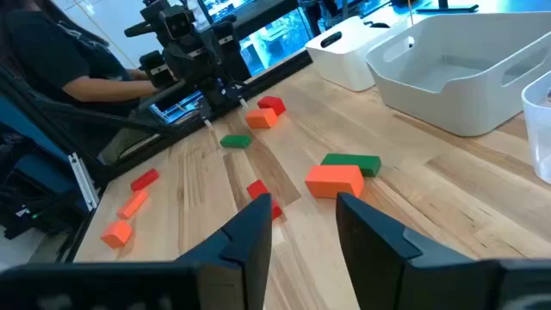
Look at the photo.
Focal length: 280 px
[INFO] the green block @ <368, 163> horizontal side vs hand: right
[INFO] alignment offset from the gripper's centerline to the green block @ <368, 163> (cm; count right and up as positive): [9.7, -7.2]
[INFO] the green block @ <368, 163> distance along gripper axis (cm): 22.0
